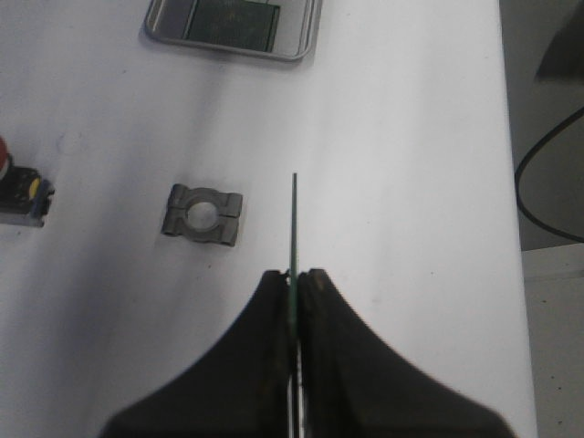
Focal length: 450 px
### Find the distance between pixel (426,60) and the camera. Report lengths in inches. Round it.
16 in.

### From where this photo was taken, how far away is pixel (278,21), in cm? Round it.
41 cm.

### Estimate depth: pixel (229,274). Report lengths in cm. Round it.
32 cm.

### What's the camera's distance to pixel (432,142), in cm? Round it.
38 cm.

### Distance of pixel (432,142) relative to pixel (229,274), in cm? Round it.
20 cm.

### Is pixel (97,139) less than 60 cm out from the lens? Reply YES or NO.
YES.

